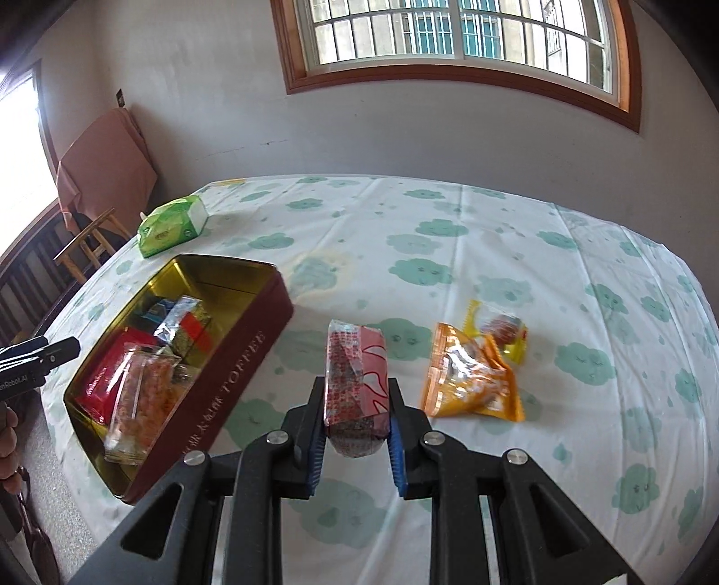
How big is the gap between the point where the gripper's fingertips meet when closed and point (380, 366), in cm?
2.9

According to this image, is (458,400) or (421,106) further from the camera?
(421,106)

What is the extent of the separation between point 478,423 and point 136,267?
1.900ft

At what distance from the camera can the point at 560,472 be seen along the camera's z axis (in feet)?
0.42

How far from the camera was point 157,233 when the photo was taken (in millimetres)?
395

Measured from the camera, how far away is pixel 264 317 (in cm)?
22.1

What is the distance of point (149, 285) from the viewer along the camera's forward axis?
260 mm

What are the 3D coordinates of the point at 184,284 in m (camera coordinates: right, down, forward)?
(-0.220, -0.035, 0.310)

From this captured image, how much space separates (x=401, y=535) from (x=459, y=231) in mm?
336

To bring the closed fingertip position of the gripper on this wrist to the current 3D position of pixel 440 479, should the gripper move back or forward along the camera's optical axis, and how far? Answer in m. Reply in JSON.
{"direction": "back", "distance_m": 0.068}

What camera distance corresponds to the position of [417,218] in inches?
14.40

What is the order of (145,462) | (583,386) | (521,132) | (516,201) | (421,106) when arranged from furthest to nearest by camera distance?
(421,106)
(521,132)
(516,201)
(583,386)
(145,462)

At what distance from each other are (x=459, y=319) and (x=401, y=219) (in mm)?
192

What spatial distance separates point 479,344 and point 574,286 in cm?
18.0

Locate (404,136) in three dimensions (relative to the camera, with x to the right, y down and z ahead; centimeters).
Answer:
(20.5, -71.6, 95.5)

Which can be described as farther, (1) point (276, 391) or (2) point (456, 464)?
(1) point (276, 391)

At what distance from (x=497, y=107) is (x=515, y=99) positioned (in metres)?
0.08

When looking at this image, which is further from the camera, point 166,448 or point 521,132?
point 521,132

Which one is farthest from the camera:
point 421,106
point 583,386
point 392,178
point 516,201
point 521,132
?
point 421,106

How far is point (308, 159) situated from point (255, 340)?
1.26 m

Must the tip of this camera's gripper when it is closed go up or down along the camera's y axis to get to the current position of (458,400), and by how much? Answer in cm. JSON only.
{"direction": "down", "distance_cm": 2.3}

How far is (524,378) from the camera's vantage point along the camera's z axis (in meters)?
0.18

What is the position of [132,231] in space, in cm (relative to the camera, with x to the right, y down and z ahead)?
(-176.4, -63.9, 161.0)

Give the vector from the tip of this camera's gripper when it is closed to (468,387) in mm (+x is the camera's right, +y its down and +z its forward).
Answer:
(75, 14, 40)

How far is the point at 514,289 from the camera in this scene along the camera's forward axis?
252 mm

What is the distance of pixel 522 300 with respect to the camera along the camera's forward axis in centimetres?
24.0

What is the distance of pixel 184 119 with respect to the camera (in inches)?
48.95
